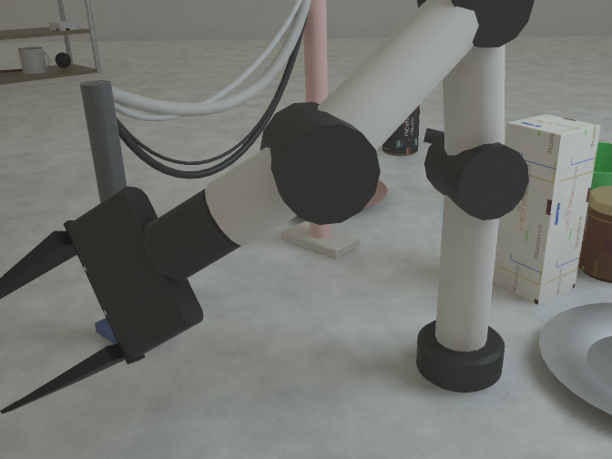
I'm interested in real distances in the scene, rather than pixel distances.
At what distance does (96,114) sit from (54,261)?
161mm

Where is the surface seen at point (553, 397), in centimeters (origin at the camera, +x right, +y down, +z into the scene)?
(22.0, 15.0, 53.6)

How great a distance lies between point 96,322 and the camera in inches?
25.80

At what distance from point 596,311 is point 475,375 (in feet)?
0.646

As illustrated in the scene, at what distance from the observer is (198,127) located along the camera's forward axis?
59.55 inches

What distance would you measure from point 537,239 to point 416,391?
0.761 feet

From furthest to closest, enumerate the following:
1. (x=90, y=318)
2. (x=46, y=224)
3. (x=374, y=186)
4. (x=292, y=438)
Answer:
(x=46, y=224), (x=90, y=318), (x=292, y=438), (x=374, y=186)

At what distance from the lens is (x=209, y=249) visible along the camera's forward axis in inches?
15.53

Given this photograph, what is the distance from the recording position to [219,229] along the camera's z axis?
388 millimetres

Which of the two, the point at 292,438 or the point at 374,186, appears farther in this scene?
the point at 292,438

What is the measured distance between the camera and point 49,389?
438 millimetres

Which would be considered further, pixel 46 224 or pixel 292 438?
pixel 46 224

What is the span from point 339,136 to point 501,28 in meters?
0.168

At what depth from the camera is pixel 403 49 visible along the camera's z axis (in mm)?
397

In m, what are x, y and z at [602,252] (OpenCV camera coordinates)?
(0.352, 0.028, 0.712)

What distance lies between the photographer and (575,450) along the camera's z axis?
477mm

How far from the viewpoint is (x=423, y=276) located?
2.482 ft
